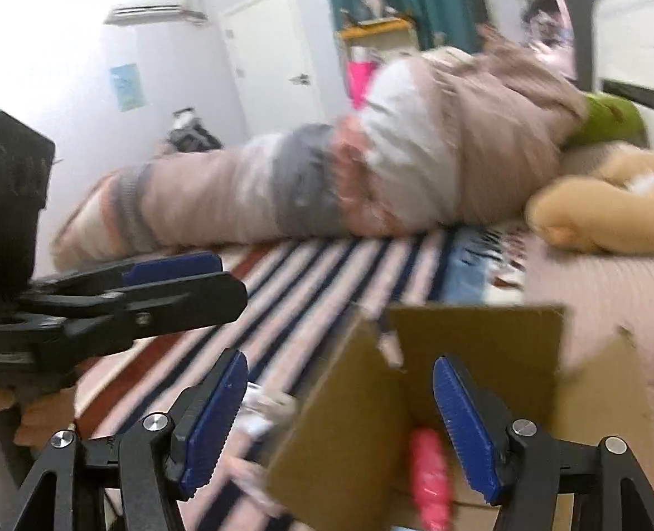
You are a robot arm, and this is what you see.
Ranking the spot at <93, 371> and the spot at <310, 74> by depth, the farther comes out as the spot at <310, 74>.
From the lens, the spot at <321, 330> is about 0.51 m away.
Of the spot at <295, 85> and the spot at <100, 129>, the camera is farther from the spot at <295, 85>.
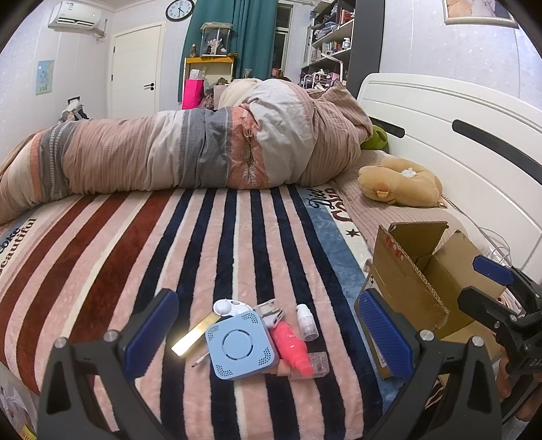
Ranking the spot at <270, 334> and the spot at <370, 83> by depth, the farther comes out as the spot at <370, 83>.
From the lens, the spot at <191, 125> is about 0.57 m away.
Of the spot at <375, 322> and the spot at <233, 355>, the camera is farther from the spot at <233, 355>.
